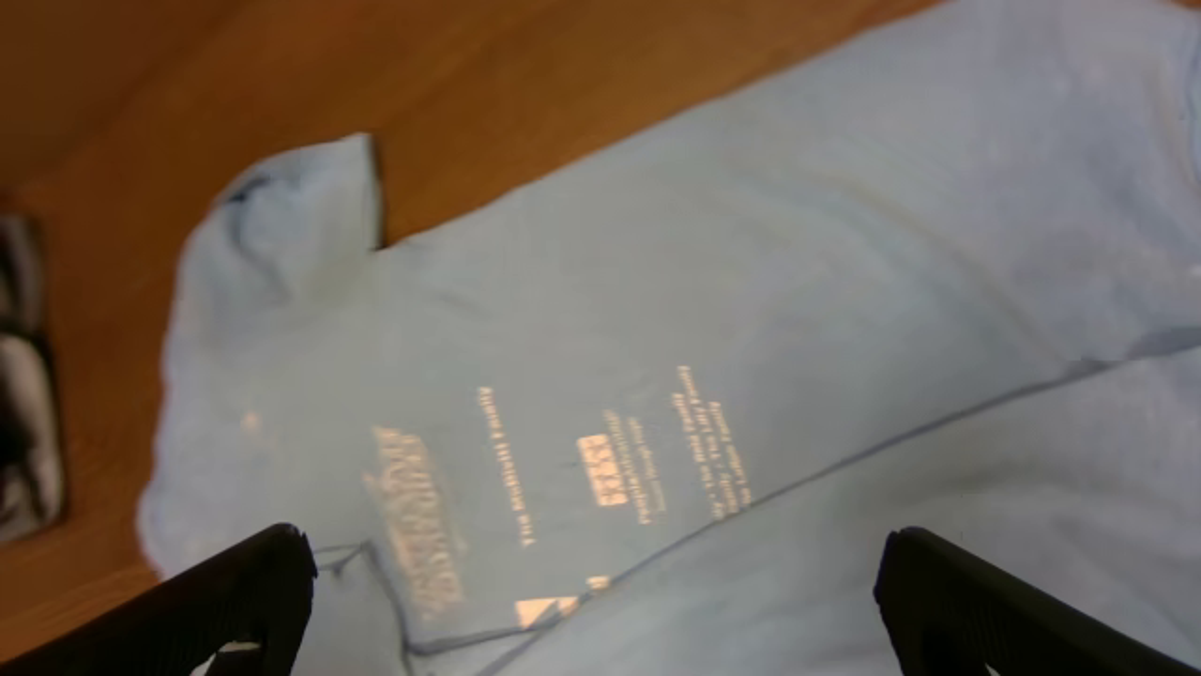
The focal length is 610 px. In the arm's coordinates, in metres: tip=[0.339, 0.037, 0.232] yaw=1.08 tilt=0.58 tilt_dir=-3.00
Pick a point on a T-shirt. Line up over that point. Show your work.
T-shirt: pixel (597, 412)
Where the gripper would land: (760, 415)
Error right in the picture: about -0.090 m
Error up in the picture: about -0.002 m
Picture right, in the arm's axes = (cos(yaw), sin(yaw)) = (cos(1.08), sin(1.08)) = (0.471, 0.882)
Picture up, in the arm's axes = (-sin(yaw), cos(yaw)) = (-0.882, 0.471)
Move = error right * picture right + error up * picture up = -0.090 * (0.471, 0.882) + (-0.002) * (-0.882, 0.471) = (-0.041, -0.080) m
Goal = tip + move = (0.339, 0.037) + (-0.041, -0.080) = (0.298, -0.043) m
Distance to move = sqrt((-0.041)^2 + (-0.080)^2) = 0.090 m
Lined up before moving (within 0.02 m)? 0.090 >= 0.02, so no
